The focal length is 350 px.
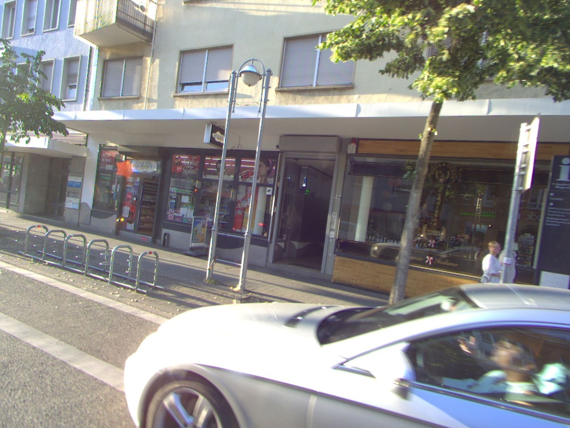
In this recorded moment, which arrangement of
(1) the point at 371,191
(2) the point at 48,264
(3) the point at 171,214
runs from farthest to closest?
(3) the point at 171,214
(1) the point at 371,191
(2) the point at 48,264

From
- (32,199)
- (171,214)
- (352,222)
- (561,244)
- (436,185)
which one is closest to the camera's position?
(561,244)

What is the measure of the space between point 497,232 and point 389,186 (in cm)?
674

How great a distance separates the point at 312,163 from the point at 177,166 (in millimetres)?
4484

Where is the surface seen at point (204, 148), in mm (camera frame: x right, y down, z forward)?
(-2600, -2015, 11301)

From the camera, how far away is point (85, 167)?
13769 millimetres

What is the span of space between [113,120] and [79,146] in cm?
397

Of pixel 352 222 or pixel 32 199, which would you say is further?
pixel 32 199

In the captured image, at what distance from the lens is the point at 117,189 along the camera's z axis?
578 inches

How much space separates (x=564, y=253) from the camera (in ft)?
15.1

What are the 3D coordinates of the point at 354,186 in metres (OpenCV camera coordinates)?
(2.05, -0.78, 10.55)

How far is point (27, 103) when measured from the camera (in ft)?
30.4

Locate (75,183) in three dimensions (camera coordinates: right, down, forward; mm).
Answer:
(-8520, -1204, 13923)

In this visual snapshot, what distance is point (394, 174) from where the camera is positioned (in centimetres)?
865

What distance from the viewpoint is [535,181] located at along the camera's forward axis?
3.81 meters

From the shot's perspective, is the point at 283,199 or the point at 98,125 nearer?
the point at 283,199

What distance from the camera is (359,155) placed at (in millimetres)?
9057

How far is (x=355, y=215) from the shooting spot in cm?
1059

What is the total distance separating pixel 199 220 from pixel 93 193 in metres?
5.79

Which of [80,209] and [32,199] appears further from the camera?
[32,199]

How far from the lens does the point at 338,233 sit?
9.26m

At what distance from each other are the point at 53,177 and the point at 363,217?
15.2 metres

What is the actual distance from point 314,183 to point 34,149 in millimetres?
11400
